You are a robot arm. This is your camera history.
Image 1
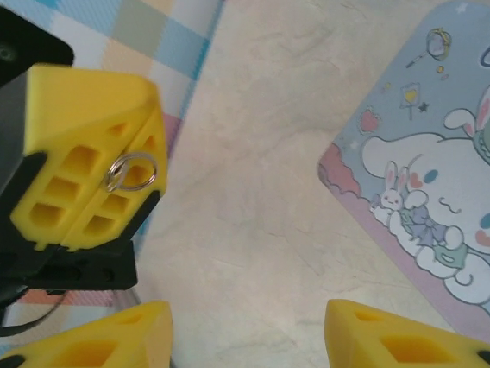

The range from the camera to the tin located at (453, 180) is 16.7 cm.
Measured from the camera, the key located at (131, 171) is 11.7 cm away.
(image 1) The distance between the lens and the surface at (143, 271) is 62.4 cm.
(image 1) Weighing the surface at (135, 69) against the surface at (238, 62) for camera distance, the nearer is the surface at (238, 62).
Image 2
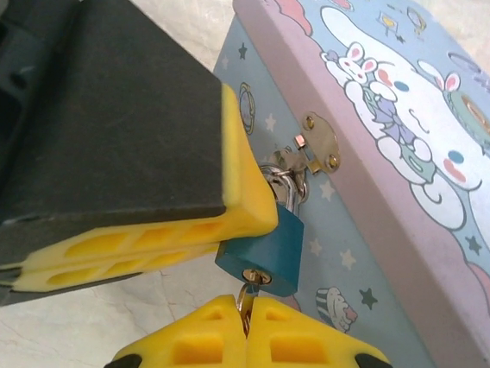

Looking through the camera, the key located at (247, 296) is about 9.0 cm away.
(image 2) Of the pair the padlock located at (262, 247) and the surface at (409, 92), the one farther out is the surface at (409, 92).
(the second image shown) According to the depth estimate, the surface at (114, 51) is 6.6 cm from the camera.
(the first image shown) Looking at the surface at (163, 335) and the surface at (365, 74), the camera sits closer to the surface at (163, 335).
